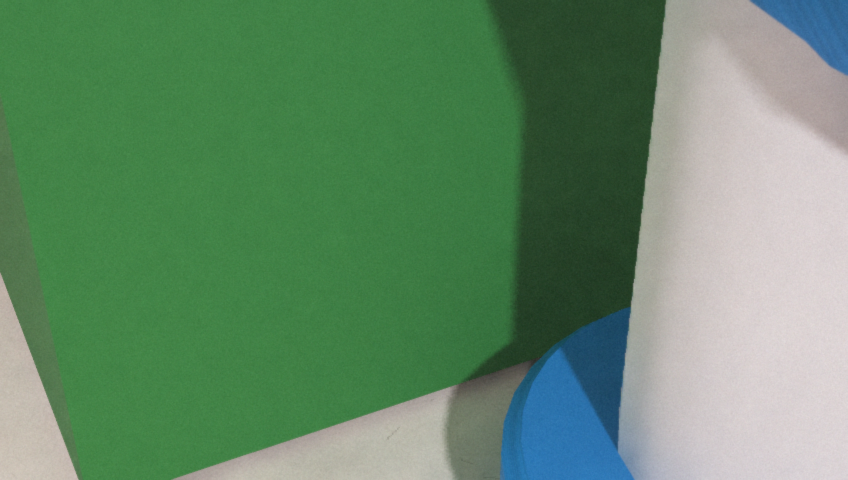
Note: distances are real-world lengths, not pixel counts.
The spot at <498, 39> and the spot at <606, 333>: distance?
7.2 cm

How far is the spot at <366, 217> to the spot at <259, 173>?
3.0 cm

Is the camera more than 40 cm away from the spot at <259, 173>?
no

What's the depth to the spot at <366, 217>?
27.9 cm

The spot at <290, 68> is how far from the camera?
25.1 cm

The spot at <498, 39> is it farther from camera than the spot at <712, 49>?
yes

